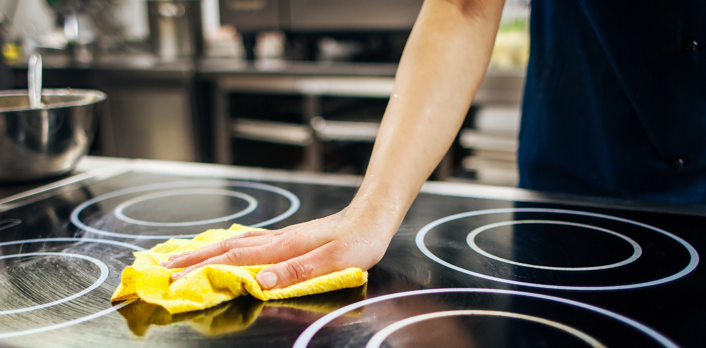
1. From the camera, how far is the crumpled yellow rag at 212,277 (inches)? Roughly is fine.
about 19 inches
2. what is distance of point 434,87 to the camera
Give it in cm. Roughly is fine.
about 64 centimeters
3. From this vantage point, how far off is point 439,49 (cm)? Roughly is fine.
about 65 centimeters
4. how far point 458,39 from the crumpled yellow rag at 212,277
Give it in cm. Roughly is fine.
about 35 centimeters
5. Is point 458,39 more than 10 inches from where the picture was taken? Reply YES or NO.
YES
